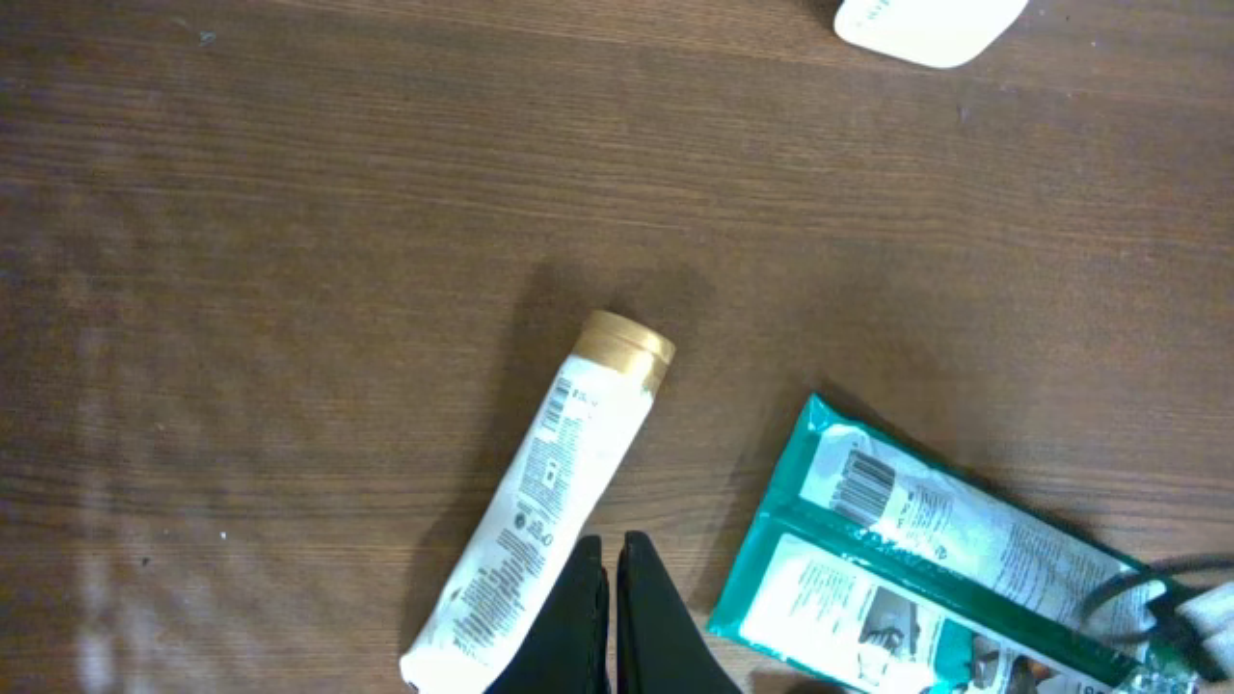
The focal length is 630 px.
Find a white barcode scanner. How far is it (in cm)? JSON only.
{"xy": [1192, 610], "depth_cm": 31.1}
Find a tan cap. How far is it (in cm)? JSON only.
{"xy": [619, 344], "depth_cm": 29.7}
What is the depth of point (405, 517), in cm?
32.1
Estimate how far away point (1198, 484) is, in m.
0.393
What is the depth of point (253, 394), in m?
0.314
